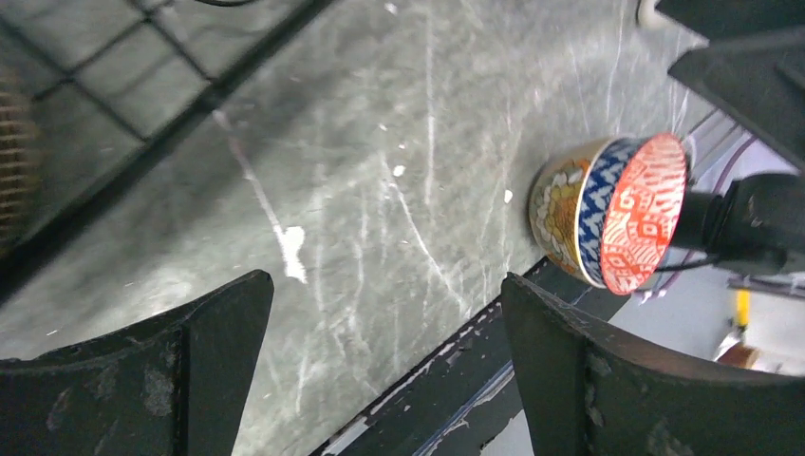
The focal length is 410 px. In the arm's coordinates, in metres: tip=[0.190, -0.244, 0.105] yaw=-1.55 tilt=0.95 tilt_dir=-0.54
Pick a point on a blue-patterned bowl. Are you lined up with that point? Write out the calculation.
Blue-patterned bowl: at (613, 159)
Going straight down, the gripper lands at: (287, 243)
Gap right in the image: about 0.190 m
Gap up in the image: about 0.051 m
Image right, in the arm's axes = (cos(yaw), sin(yaw)) = (cos(-1.55), sin(-1.55)) = (0.021, -1.000)
Image up, in the arm's axes = (-sin(yaw), cos(yaw)) = (1.000, 0.021)
Move = gap right * image right + gap up * image up = 0.190 * (0.021, -1.000) + 0.051 * (1.000, 0.021) = (0.055, -0.189) m
Goal = tip + move = (0.190, -0.244) + (0.055, -0.189) = (0.245, -0.433) m
Length of the move = sqrt(0.055^2 + (-0.189)^2) = 0.197 m
Lined up (within 0.02 m)? 0.197 >= 0.02, so no
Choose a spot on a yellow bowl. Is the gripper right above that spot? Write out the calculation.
Yellow bowl: at (554, 199)
Going straight down, the gripper lands at: (287, 243)
Gap right in the image: about 0.179 m
Gap up in the image: about 0.023 m
Image right, in the arm's axes = (cos(yaw), sin(yaw)) = (cos(-1.55), sin(-1.55)) = (0.021, -1.000)
Image up, in the arm's axes = (-sin(yaw), cos(yaw)) = (1.000, 0.021)
Move = gap right * image right + gap up * image up = 0.179 * (0.021, -1.000) + 0.023 * (1.000, 0.021) = (0.027, -0.179) m
Goal = tip + move = (0.190, -0.244) + (0.027, -0.179) = (0.217, -0.423) m
Length of the move = sqrt(0.027^2 + (-0.179)^2) = 0.181 m
Lined up (within 0.02 m)? 0.181 >= 0.02, so no
